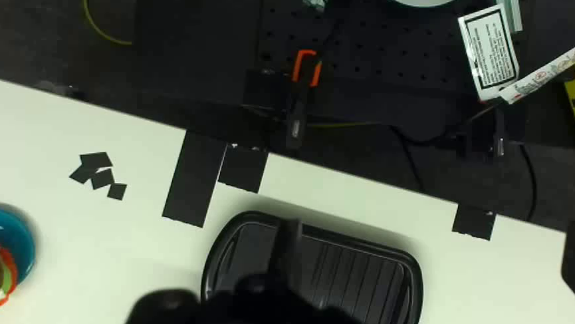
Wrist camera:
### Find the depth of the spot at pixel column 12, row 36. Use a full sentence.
In camera coordinates, the spot at pixel column 12, row 36 has a depth of 146.5 cm.

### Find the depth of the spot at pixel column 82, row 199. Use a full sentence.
In camera coordinates, the spot at pixel column 82, row 199 has a depth of 60.2 cm.

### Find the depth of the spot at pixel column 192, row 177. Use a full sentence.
In camera coordinates, the spot at pixel column 192, row 177 has a depth of 59.6 cm.

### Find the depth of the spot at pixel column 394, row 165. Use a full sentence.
In camera coordinates, the spot at pixel column 394, row 165 has a depth of 142.3 cm.

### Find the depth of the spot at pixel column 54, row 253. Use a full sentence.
In camera coordinates, the spot at pixel column 54, row 253 has a depth of 60.6 cm.

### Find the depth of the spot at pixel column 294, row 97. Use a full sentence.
In camera coordinates, the spot at pixel column 294, row 97 has a depth of 53.5 cm.

